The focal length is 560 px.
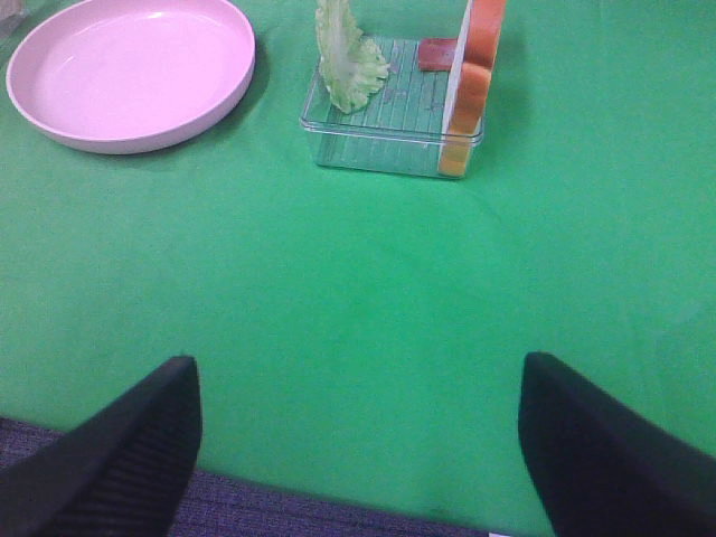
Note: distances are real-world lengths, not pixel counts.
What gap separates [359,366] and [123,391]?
5.50 inches

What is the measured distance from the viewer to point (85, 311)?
0.363 meters

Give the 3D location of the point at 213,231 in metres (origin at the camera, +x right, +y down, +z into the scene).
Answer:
(-0.103, -0.013, 0.396)

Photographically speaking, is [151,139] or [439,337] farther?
[151,139]

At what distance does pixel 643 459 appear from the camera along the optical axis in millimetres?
79

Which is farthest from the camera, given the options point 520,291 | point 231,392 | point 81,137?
point 81,137

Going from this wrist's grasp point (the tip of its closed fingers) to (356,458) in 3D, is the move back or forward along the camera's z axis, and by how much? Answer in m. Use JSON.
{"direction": "forward", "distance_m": 0.186}

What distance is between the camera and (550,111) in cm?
45.2

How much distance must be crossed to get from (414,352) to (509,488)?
0.088 m

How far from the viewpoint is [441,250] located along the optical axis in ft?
1.247

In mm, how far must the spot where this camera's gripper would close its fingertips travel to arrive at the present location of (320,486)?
203

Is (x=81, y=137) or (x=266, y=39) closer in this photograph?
(x=81, y=137)

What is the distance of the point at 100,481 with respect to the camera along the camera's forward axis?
0.251 feet

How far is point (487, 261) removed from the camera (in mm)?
374

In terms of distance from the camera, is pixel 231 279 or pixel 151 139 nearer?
pixel 231 279

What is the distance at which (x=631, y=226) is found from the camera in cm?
38.6

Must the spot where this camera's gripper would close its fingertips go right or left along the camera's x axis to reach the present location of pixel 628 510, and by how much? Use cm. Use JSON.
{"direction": "right", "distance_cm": 4.0}

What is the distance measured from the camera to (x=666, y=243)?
0.377 metres

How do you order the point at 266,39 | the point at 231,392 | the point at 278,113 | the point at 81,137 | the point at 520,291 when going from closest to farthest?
the point at 231,392 < the point at 520,291 < the point at 81,137 < the point at 278,113 < the point at 266,39

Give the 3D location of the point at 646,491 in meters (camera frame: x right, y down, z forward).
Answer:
(0.040, 0.034, 0.079)

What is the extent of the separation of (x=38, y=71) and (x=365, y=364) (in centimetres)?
38.3

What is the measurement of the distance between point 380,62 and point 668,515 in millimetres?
460

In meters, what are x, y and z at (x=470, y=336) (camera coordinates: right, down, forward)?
(0.069, 0.054, 0.344)

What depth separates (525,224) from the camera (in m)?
0.390

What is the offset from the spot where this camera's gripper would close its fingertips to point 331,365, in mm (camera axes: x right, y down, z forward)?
(-16, 39, 216)

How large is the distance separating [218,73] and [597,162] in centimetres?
31.3

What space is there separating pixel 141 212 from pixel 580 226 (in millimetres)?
311
